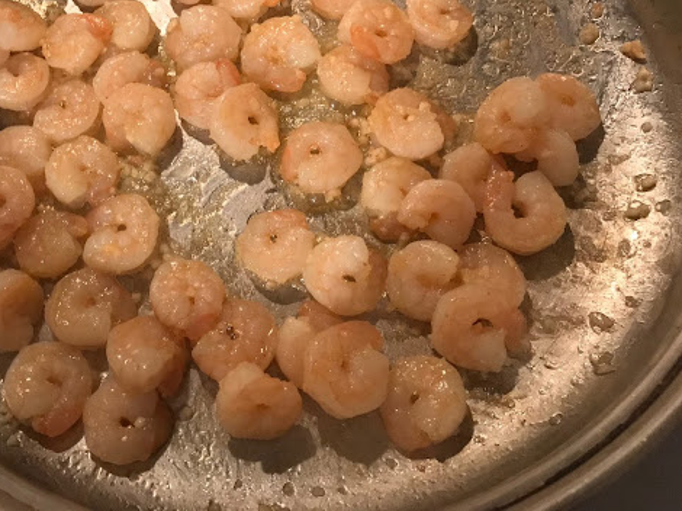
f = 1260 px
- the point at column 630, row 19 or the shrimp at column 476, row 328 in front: The shrimp at column 476, row 328.
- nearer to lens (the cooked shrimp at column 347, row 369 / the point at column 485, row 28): The cooked shrimp at column 347, row 369.
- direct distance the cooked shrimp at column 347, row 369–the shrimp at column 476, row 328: 4.2 centimeters.
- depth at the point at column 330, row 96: 43.1 centimeters.
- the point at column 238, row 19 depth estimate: 44.4 centimeters.
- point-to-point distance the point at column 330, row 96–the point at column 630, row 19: 11.0 centimeters.
